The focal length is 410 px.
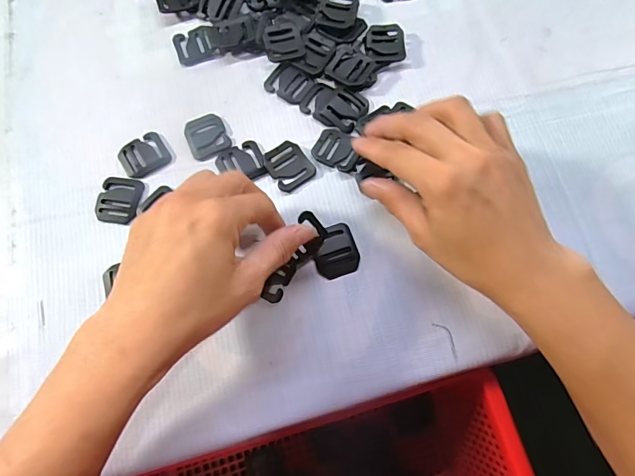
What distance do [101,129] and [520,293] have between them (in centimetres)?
32.2

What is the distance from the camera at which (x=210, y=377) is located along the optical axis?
264 mm

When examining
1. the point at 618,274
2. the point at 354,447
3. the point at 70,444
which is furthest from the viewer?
the point at 354,447

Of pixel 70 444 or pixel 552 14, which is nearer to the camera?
pixel 70 444

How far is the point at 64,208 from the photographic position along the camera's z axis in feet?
0.988

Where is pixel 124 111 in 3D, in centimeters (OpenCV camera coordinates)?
(-15.7, -10.3, 32.9)

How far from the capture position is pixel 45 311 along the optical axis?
27.8 centimetres

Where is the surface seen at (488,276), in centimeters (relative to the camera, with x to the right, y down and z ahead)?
(9.5, 2.1, 23.2)

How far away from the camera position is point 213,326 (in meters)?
0.212

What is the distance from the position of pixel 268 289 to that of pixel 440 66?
0.229m

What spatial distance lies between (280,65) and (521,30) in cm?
20.3

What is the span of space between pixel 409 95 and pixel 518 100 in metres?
0.084

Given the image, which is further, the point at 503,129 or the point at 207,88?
the point at 207,88

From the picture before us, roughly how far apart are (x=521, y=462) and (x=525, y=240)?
166 millimetres

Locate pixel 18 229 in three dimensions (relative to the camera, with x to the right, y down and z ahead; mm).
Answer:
(-216, -6, 289)

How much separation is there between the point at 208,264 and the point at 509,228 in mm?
159

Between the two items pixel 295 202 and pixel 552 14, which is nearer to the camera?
pixel 295 202

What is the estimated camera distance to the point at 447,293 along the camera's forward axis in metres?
0.279

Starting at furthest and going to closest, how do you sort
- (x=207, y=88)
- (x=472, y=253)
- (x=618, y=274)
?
(x=207, y=88) > (x=618, y=274) > (x=472, y=253)

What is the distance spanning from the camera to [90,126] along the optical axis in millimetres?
325

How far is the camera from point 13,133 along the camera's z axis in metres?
0.322

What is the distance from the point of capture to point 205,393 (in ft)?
0.855

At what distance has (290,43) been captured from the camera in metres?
0.333
